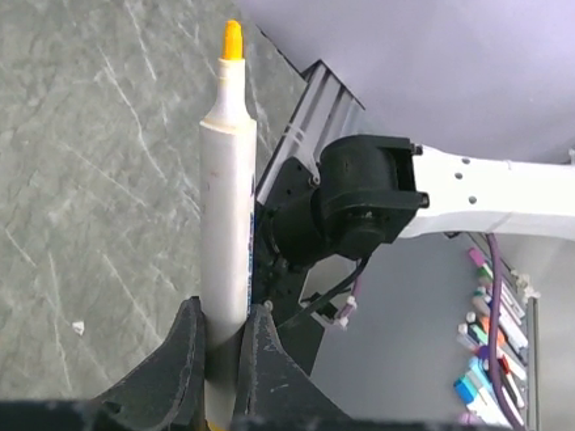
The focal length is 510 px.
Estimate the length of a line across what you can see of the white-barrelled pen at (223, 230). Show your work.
Actual size: about 1.2 cm
Endpoints: (201, 230), (252, 230)
Size in pixels = 252 - 201 = 51 px
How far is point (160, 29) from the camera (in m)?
0.495
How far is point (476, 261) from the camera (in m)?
0.779
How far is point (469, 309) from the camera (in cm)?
71.5
